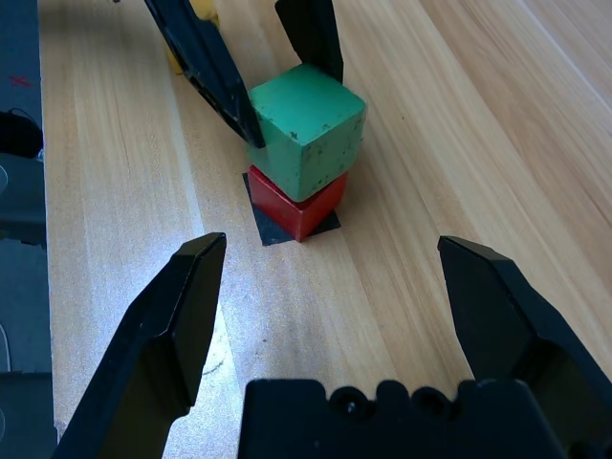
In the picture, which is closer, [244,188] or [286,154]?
[286,154]

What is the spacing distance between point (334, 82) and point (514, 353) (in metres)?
0.138

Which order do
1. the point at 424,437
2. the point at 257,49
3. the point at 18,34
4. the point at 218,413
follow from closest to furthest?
the point at 424,437 < the point at 218,413 < the point at 257,49 < the point at 18,34

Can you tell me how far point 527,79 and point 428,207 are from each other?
0.144 meters

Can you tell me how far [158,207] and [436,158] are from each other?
18.3 cm

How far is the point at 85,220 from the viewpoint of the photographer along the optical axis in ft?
0.746

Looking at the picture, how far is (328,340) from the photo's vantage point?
200 millimetres

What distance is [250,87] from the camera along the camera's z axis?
27.9 centimetres

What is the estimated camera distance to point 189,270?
0.319 ft

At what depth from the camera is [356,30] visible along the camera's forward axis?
30.8cm

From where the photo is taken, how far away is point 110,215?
22.9cm

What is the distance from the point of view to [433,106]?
27.2 cm

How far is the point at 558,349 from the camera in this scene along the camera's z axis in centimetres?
7.7

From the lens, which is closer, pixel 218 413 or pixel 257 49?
pixel 218 413

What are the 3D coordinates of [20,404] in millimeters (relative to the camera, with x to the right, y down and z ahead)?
(-224, 140, 298)

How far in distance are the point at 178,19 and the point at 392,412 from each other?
0.151 m

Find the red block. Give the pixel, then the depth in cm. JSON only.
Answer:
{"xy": [294, 206], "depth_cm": 19.6}

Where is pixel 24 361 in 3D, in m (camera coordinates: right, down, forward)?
(-0.663, 0.318, 0.896)
